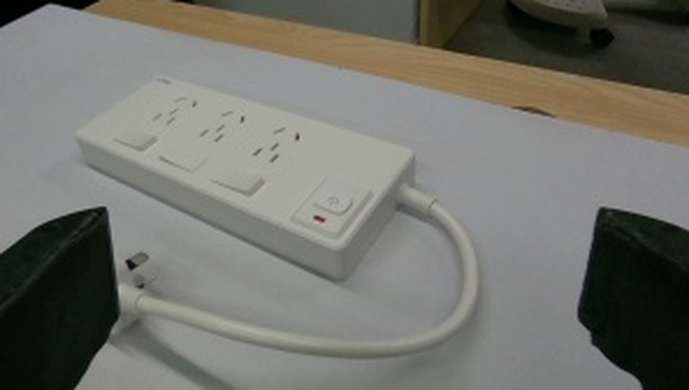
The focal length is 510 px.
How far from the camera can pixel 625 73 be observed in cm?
155.9

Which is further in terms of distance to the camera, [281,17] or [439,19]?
[281,17]

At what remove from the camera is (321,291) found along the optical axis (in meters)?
0.254

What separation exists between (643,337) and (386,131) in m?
0.276

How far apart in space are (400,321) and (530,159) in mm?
145

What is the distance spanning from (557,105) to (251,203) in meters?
0.258

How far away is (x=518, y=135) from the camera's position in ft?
1.115

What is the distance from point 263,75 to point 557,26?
167.1 cm

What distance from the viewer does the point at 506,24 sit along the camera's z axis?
1838 millimetres

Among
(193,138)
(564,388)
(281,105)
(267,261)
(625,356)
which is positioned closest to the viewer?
(625,356)

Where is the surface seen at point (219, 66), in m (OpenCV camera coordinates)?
(-0.110, -0.113, 0.435)

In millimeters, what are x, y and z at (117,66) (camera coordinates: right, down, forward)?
(-210, -119, 448)

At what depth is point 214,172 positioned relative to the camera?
28.7 cm

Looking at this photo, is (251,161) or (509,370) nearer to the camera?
(509,370)

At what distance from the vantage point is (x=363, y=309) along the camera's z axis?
9.67 inches

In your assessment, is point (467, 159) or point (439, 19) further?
point (439, 19)

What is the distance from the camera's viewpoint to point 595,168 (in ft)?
1.026

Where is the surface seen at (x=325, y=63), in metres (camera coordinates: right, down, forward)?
(-0.018, -0.121, 0.466)

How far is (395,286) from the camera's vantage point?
255mm

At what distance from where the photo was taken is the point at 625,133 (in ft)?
1.203

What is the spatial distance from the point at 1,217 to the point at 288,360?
219mm

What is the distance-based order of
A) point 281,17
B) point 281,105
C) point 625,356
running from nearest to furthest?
1. point 625,356
2. point 281,105
3. point 281,17

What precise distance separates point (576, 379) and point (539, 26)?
182.3 cm
